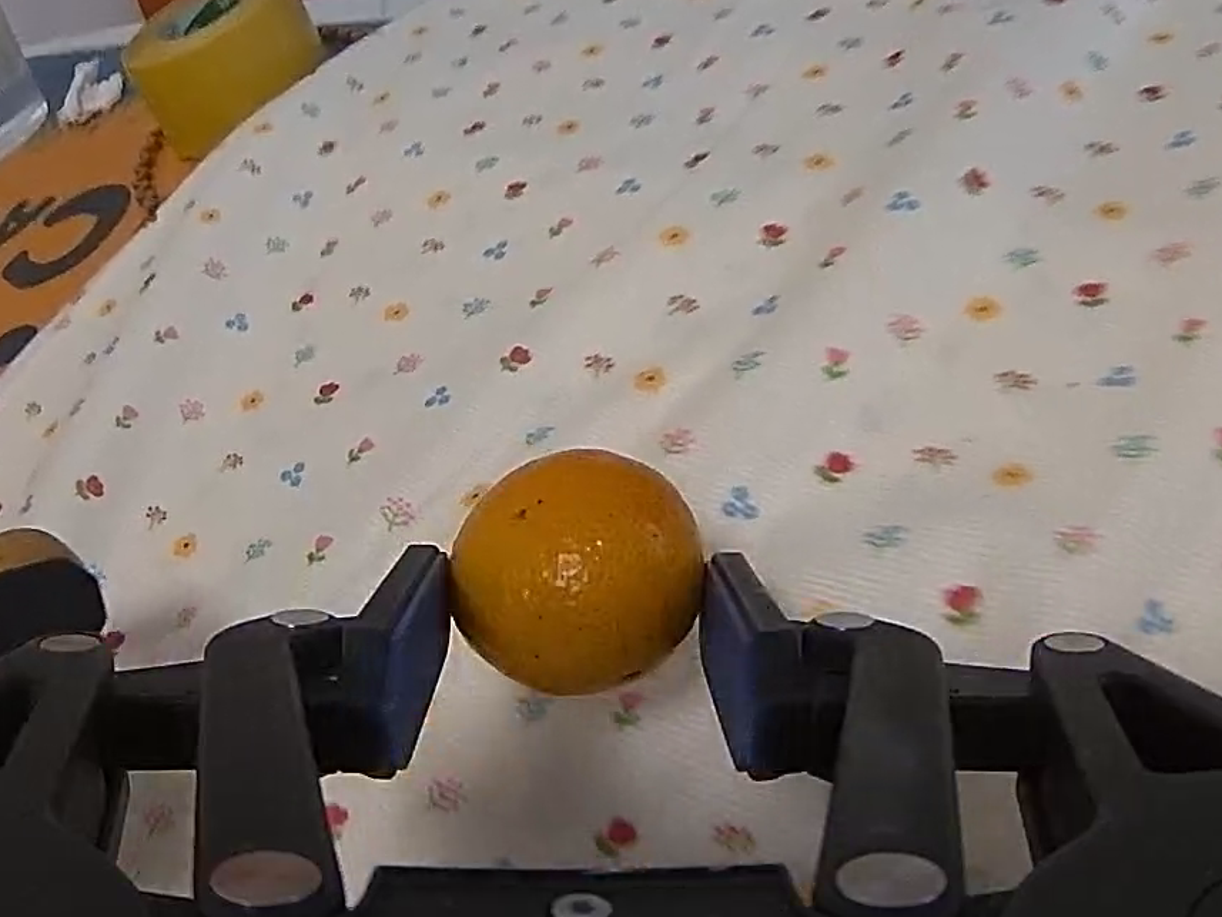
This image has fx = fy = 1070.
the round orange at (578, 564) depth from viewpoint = 129 millimetres
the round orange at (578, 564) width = 33 millimetres
